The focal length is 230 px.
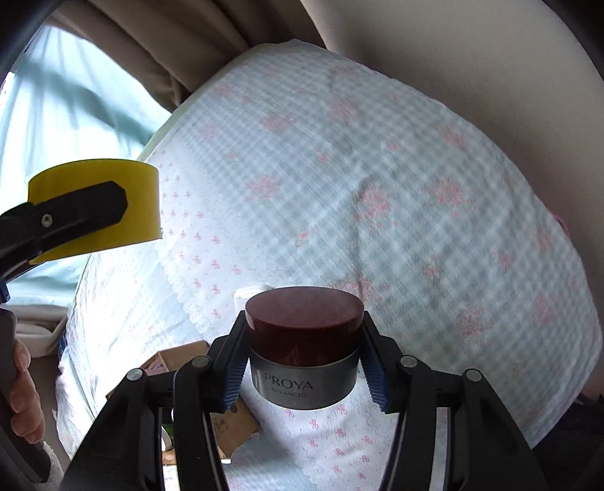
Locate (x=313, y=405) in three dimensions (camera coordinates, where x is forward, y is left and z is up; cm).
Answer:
(8.5, -0.5, -6.3)

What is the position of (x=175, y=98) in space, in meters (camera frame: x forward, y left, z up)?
(0.477, 0.367, 0.463)

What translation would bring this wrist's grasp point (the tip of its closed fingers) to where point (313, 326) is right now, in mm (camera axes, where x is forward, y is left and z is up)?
(-50, -3, 12)

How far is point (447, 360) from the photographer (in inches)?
8.61

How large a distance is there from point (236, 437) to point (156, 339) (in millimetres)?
262

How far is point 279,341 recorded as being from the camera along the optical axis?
0.080 m

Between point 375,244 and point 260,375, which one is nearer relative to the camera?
point 260,375

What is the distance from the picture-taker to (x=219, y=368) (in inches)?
2.85

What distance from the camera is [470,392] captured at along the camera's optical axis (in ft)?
0.169

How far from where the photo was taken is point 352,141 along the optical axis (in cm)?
29.5

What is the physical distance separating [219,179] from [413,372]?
15.51 inches

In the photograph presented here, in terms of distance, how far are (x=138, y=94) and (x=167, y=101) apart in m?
0.180

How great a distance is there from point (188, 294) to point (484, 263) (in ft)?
1.468

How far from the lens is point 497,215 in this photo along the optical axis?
0.217m

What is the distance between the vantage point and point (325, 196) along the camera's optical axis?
0.300 metres

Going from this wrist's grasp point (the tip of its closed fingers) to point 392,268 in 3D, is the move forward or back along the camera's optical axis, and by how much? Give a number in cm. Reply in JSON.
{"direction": "forward", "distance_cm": 13.3}

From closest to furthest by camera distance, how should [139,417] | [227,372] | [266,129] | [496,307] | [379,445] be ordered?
[139,417], [227,372], [496,307], [379,445], [266,129]

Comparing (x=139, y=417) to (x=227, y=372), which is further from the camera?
(x=227, y=372)

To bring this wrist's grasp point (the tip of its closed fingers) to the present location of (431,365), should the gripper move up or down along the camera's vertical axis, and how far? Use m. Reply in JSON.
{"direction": "down", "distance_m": 0.091}

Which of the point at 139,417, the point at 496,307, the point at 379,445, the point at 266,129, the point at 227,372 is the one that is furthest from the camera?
the point at 266,129

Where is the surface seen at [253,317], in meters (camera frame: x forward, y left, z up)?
(0.088, 0.019, -0.023)

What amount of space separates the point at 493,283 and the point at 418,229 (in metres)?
0.123

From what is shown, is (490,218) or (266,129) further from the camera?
(266,129)

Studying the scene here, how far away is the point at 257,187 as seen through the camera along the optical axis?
13.34 inches

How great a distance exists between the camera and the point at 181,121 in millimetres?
432

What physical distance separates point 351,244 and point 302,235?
0.220 ft

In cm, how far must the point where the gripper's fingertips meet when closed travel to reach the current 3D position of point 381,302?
16.4
